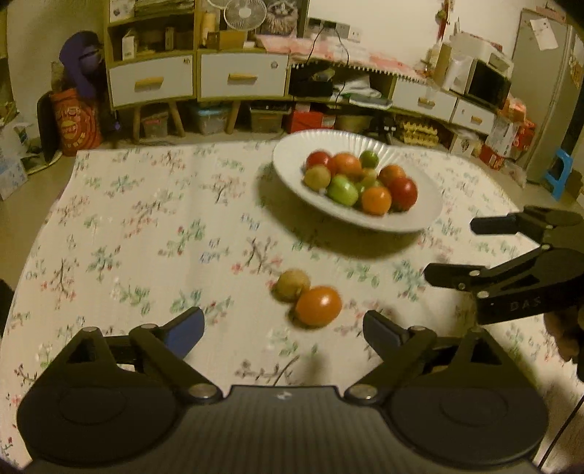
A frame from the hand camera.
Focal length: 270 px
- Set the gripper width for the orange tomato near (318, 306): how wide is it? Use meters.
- Best guess: 0.036 m.
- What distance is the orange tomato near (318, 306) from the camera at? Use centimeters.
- Maybe 19.2 cm.
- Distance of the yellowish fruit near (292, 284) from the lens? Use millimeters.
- 208 mm.
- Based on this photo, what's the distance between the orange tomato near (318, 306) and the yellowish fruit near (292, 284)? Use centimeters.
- Best guess: 2.7 cm.
